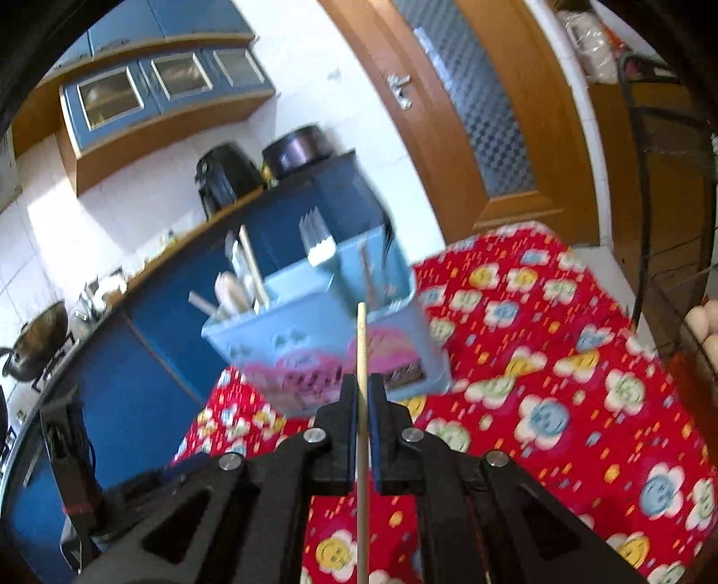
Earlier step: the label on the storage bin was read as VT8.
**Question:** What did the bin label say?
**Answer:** The bin label said VT8.

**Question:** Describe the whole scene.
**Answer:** A gripper holds a thin wooden stick over a table with a red flowery cloth, in front of a light blue box of utensils. Behind it is a kitchen with blue cabinets, a counter with a wok and other cookware, and a wooden door. A black metal rack stands on the right.

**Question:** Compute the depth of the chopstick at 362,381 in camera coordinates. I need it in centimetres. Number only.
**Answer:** 12.0

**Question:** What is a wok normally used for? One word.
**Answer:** Cooking

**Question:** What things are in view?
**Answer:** Utensil box, fork, tablecloth, wok, cabinets, door, rack

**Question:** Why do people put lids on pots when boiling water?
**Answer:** To keep heat in

